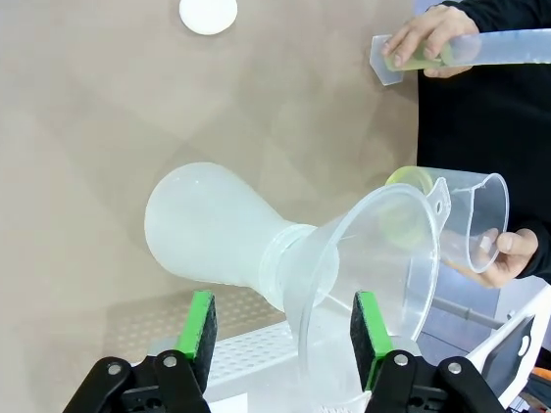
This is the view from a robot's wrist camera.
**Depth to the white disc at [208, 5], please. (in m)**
0.287

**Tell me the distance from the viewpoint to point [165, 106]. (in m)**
0.291

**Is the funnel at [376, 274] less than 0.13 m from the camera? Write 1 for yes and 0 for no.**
0

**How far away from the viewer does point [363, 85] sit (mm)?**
409

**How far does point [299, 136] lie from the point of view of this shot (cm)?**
36.9

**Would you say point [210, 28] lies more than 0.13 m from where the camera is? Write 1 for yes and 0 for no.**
1

